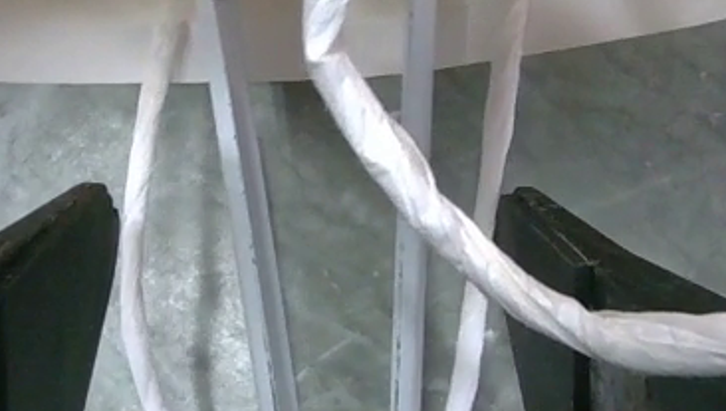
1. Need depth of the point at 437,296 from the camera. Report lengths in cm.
17.7 cm.
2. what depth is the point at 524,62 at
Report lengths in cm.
17.0 cm.
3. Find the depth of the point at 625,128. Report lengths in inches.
6.6 in.
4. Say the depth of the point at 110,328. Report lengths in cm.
19.4 cm.
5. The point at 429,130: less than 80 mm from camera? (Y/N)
N.
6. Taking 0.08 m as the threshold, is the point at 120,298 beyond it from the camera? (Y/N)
Y.
